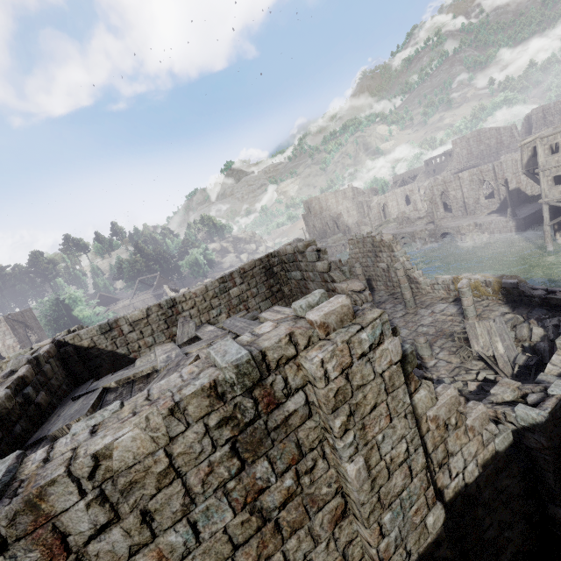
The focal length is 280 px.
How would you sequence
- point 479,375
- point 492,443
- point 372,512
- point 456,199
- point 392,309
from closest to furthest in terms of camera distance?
point 372,512
point 492,443
point 479,375
point 392,309
point 456,199

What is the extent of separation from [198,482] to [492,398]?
729cm

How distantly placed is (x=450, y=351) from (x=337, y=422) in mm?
11996

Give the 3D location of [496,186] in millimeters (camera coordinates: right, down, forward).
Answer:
(30042, -13102, 39000)

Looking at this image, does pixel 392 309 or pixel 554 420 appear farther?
pixel 392 309

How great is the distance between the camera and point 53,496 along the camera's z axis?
7.95ft

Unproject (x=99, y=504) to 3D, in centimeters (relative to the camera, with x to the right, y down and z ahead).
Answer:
(-166, 206, 258)

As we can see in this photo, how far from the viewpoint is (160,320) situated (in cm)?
1176

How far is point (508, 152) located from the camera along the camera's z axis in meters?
52.9

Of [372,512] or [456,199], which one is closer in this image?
[372,512]

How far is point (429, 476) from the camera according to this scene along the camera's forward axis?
4.26 metres

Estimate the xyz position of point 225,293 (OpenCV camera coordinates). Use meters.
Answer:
(-2.53, 0.59, 12.93)

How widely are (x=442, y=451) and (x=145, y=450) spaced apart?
4.81m

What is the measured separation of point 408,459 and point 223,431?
2773mm

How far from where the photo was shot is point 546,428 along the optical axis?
5.62m

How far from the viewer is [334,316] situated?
3.62 m

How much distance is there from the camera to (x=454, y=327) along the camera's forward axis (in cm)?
1467

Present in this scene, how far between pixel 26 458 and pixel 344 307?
3.84 meters

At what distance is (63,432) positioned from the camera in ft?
17.4

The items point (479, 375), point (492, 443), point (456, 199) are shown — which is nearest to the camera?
point (492, 443)

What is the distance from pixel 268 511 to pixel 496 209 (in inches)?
1964

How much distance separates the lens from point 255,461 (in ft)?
10.7

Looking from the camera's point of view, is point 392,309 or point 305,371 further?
point 392,309
